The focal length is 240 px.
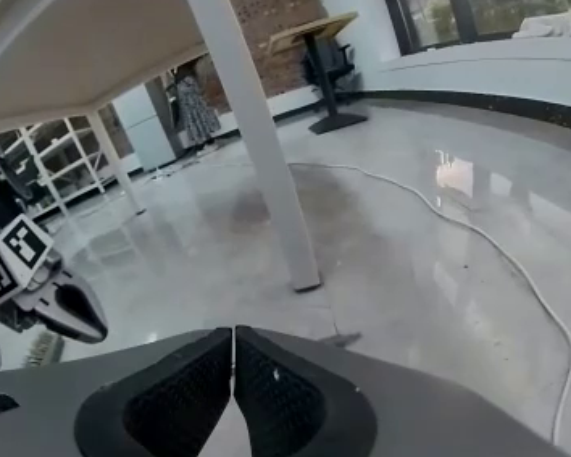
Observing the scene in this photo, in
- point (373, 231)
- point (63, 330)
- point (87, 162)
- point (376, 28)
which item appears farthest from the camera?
point (87, 162)

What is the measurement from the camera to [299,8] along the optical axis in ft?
7.697

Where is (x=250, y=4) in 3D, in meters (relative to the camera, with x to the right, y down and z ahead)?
(-0.284, -2.690, 2.246)

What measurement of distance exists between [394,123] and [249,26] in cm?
234.9

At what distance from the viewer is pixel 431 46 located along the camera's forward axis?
152.5cm

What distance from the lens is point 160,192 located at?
5.114 feet

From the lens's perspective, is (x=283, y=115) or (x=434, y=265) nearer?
(x=434, y=265)

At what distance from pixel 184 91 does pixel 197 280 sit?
2.236 meters

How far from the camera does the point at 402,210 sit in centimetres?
61.7

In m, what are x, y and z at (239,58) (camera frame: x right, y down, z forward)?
(-0.050, -0.214, 0.262)

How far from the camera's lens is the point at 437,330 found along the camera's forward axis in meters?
0.338

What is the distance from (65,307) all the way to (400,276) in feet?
1.763

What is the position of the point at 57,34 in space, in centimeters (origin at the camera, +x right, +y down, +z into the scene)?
(-44.4, -39.8, 26.7)

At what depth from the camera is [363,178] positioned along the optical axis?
2.739ft

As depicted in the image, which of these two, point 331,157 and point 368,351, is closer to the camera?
point 368,351

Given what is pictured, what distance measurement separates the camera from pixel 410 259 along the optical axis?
47.5 centimetres

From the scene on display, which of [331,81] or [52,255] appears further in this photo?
[331,81]

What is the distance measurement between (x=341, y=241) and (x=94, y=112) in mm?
1305

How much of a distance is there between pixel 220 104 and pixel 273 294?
2.963 m

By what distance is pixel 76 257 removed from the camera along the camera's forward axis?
949 mm

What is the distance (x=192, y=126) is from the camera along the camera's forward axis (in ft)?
7.475

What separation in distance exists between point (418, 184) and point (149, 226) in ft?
3.573

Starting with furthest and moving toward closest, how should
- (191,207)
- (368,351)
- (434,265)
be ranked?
1. (191,207)
2. (434,265)
3. (368,351)
